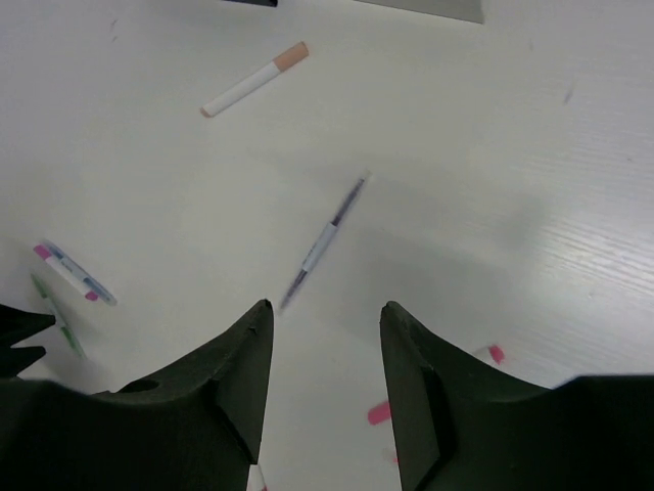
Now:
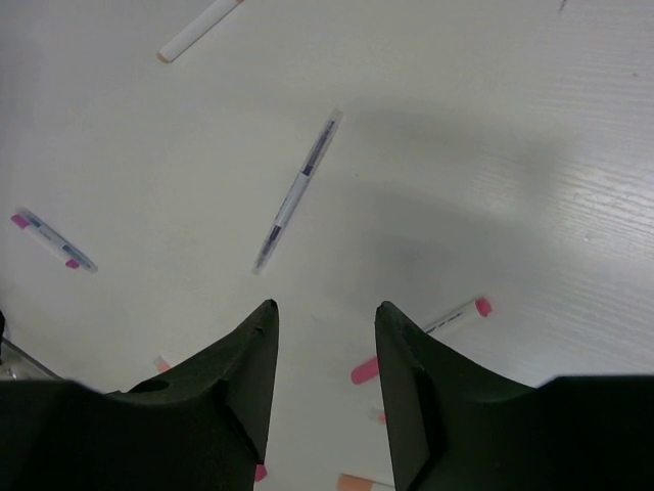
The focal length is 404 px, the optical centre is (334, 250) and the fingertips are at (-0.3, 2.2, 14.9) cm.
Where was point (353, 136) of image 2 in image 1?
[379, 194]
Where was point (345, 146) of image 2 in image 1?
[371, 203]
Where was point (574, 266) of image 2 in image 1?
[577, 319]
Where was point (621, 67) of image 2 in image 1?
[618, 152]
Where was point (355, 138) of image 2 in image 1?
[381, 196]
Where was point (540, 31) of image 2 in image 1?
[547, 117]
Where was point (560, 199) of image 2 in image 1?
[566, 260]
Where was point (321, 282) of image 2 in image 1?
[342, 325]
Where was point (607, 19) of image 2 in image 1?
[605, 113]
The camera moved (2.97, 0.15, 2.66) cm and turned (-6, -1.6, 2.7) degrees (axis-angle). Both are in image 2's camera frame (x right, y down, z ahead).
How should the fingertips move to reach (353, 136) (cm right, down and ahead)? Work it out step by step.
Same point in image 1: (379, 194)
Lens distortion: small
With the camera's turn undone = (379, 194) rotated by (6, 1.6, -2.7) degrees = (388, 147)
Shift in x = 388 - 353 = 35 px
Pixels from centre = 388 - 334 = 54 px
Depth = (focal length * move right - pixels from centre * move ahead) / shift = (404 * 2.97 - 54 * 2.66) / 35 = (1199.88 - 143.64) / 35 = 1056.24 / 35 = 30.2 cm
Right of the camera = (x - centre x) * depth / focal length = (353 - 334) * 30.2 / 404 = 1.4 cm
Down from the camera = (y - centre y) * depth / focal length = (136 - 250) * 30.2 / 404 = -8.5 cm
Offset = (right, down, depth) - fingertips = (1.4, -8.5, 30.2) - (-0.3, 2.2, 14.9) = (1.7, -10.7, 15.3) cm
Is that point where the fingertips would close? no
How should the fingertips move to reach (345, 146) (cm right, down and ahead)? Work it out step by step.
Same point in image 1: (371, 203)
Lens distortion: small
With the camera's turn undone = (371, 203) rotated by (6, 1.6, -2.7) degrees = (380, 157)
Shift in x = 380 - 345 = 35 px
Pixels from centre = 380 - 334 = 46 px
Depth = (focal length * move right - pixels from centre * move ahead) / shift = (404 * 2.97 - 46 * 2.66) / 35 = (1199.88 - 122.36) / 35 = 1077.52 / 35 = 30.8 cm
Right of the camera = (x - centre x) * depth / focal length = (345 - 334) * 30.8 / 404 = 0.8 cm
Down from the camera = (y - centre y) * depth / focal length = (146 - 250) * 30.8 / 404 = -7.9 cm
Offset = (right, down, depth) - fingertips = (0.8, -7.9, 30.8) - (-0.3, 2.2, 14.9) = (1.1, -10.1, 15.9) cm
Is that point where the fingertips would close? no
